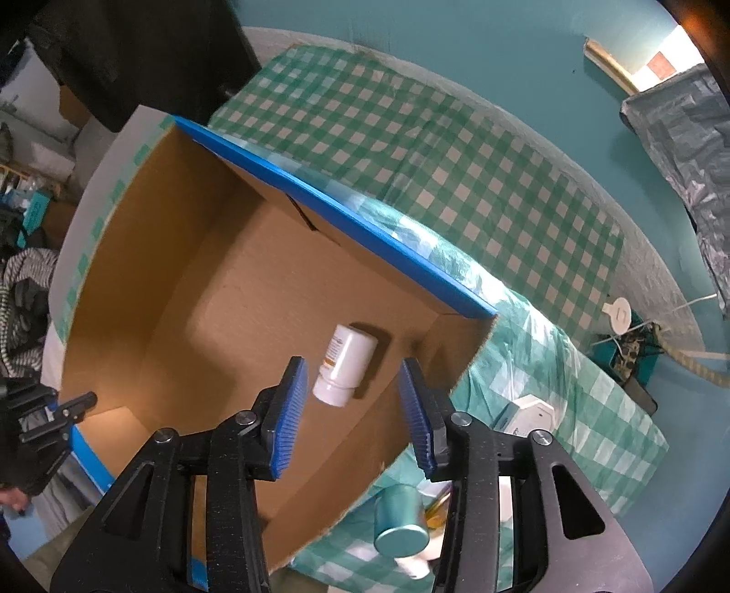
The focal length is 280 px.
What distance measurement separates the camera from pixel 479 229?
1.815ft

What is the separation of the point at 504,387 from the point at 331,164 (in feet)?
1.857

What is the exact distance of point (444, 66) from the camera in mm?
491

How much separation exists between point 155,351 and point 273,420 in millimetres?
250

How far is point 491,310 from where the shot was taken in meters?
0.106

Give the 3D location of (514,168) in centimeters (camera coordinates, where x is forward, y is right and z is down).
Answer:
(54.2, 38.4, -30.2)

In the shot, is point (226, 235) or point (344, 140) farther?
point (344, 140)

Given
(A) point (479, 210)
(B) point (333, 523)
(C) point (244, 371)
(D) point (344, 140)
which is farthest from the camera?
(D) point (344, 140)

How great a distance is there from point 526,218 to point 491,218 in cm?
9.7

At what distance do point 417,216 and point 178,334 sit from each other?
1.582ft

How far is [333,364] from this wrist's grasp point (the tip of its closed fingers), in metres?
0.066

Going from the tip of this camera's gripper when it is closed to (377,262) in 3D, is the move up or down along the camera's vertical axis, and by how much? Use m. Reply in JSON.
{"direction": "up", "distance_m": 0.057}

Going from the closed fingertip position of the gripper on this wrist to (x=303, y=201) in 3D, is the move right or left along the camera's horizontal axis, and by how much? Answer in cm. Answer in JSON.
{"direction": "left", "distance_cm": 2.7}

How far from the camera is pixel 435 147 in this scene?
1.817 ft

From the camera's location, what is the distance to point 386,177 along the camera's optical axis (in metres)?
0.565

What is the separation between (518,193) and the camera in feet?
1.790

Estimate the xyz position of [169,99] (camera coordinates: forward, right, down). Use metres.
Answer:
(0.648, -0.651, -0.693)

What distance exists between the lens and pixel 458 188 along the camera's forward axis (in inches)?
21.90

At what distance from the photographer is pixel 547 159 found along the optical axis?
0.521m

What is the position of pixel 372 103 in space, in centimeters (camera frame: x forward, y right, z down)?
(59.8, 4.9, -48.9)

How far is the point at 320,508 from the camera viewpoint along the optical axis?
0.138m

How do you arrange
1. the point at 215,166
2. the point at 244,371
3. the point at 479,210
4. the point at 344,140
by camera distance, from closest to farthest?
1. the point at 215,166
2. the point at 244,371
3. the point at 479,210
4. the point at 344,140

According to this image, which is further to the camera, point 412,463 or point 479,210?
point 479,210

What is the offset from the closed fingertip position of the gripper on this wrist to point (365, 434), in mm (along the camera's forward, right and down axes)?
(45, 7, 58)

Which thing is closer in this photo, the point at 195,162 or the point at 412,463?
the point at 195,162

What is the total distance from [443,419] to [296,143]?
0.690 m

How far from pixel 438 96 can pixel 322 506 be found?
79.2cm
